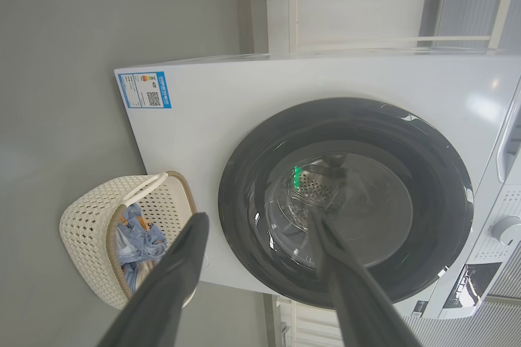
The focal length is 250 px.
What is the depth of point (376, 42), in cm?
108.4
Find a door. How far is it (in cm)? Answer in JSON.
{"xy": [245, 198], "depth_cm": 50.6}
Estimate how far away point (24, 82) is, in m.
0.338
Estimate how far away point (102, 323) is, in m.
0.499
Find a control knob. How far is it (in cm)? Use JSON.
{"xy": [508, 231], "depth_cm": 43.3}
